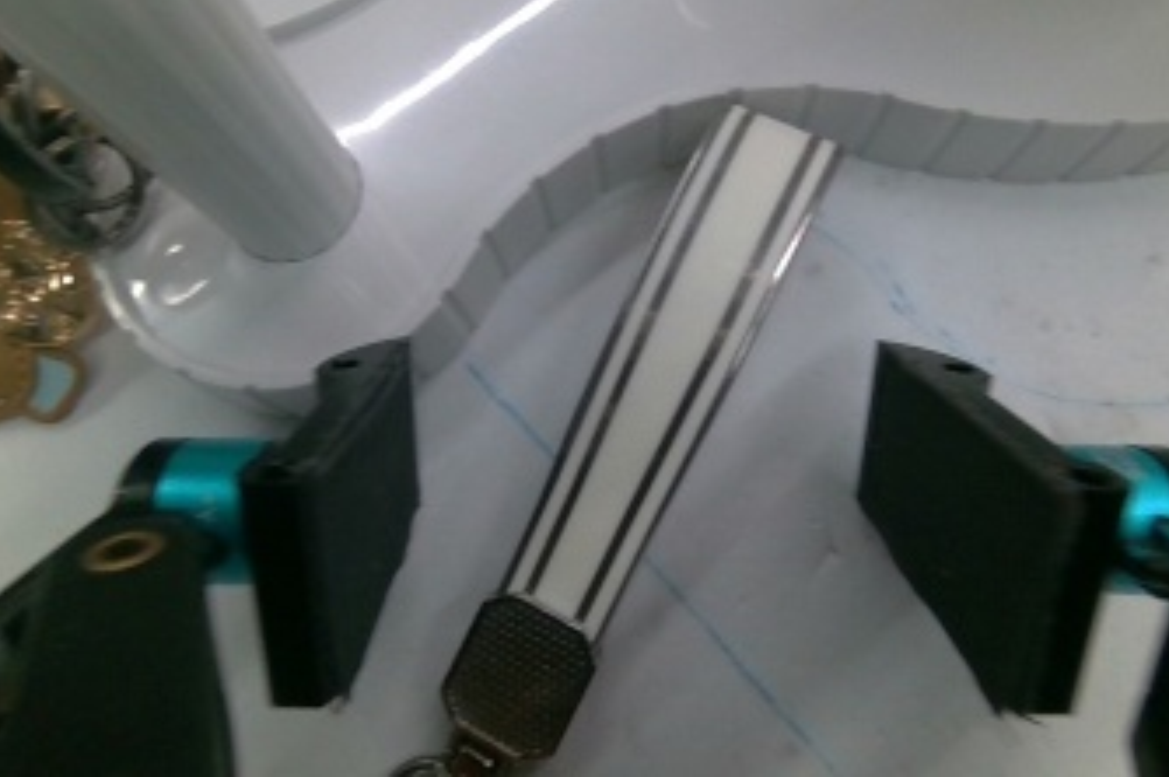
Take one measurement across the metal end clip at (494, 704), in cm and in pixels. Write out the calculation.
True span ≈ 1.5 cm
Edges: (447, 679), (558, 738)
Span in the image = √((558 - 447)² + (738 - 679)²) = 126 px
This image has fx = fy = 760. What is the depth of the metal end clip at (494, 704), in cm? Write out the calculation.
Depth = focal length × true span / span in the image = 760 × 1.5 / 126 = 9.0 cm
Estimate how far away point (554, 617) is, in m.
0.093
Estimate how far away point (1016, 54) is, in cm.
10.6
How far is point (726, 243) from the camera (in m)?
0.095
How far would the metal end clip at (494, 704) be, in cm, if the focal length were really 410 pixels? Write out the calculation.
Depth = focal length × true span / span in the image = 410 × 1.5 / 126 = 4.9 cm
